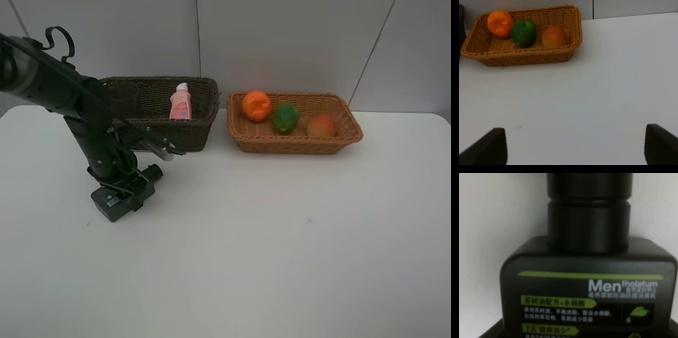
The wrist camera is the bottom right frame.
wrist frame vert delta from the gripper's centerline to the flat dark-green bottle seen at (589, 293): 3.9 cm up
